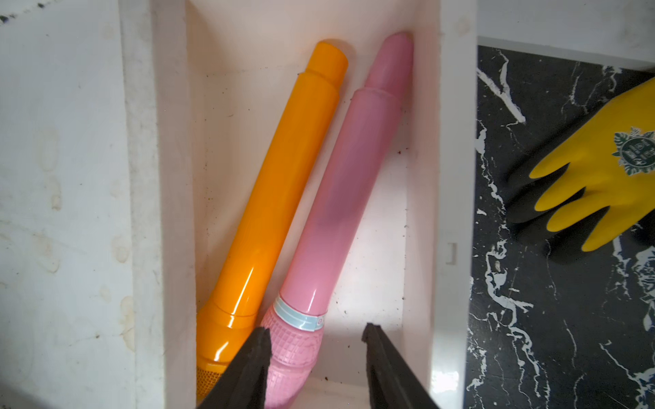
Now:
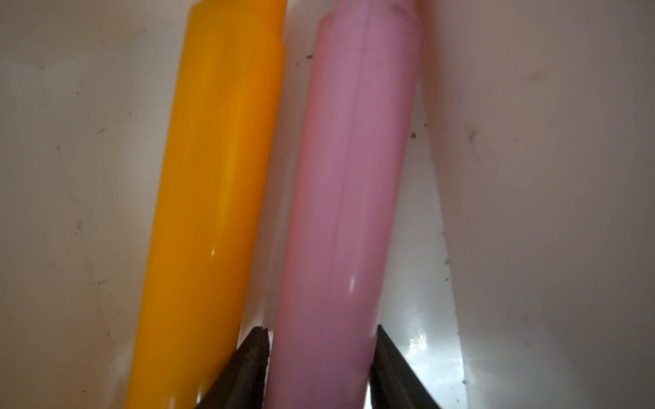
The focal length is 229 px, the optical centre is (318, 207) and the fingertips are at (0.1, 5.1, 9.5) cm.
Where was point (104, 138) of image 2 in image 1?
[232, 119]
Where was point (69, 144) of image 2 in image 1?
[212, 119]
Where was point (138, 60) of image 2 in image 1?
[258, 82]
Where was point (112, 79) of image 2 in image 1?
[242, 90]
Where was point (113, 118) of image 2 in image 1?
[237, 111]
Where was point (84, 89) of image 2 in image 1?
[226, 91]
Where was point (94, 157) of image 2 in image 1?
[224, 130]
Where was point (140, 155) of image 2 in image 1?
[247, 134]
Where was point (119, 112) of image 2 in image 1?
[242, 107]
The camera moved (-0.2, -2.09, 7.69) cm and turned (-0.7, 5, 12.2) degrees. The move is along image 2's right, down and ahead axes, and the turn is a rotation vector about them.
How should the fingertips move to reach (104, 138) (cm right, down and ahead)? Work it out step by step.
Same point in image 1: (232, 119)
Lens distortion: small
With the camera's turn undone = (232, 119) rotated by (0.7, -5, -12.2) degrees = (190, 135)
Parallax in x = 190 − 104 = 86 px
Pixels from centre = 190 − 318 = -128 px
Depth = (focal length × move right − pixels from centre × move ahead) ÷ parallax = (229 × (-0.2) − (-128) × 7.69) ÷ 86 = (-45.8 − (-984.32)) ÷ 86 = 938.52 ÷ 86 = 10.9 cm
Right of the camera ≈ -10.2 cm
Down from the camera ≈ -3.1 cm
Offset = (right, down, depth) − fingertips = (-10.2, -3.1, 10.9) − (0.1, 5.1, 9.5) = (-10.3, -8.2, 1.4) cm
Between the fingers? no
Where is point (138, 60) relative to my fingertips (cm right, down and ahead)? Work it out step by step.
Same point in image 1: (258, 82)
Lens distortion: small
With the camera's turn undone = (258, 82) rotated by (0.7, -5, -12.2) degrees = (209, 93)
Parallax in x = 209 − 138 = 71 px
Pixels from centre = 209 − 318 = -109 px
Depth = (focal length × move right − pixels from centre × move ahead) ÷ parallax = (229 × (-0.2) − (-109) × 7.69) ÷ 71 = (-45.8 − (-838.21)) ÷ 71 = 792.41 ÷ 71 = 11.2 cm
Right of the camera ≈ -8.8 cm
Down from the camera ≈ -6.7 cm
Offset = (right, down, depth) − fingertips = (-8.8, -6.7, 11.2) − (0.1, 5.1, 9.5) = (-8.9, -11.8, 1.7) cm
Between the fingers? no
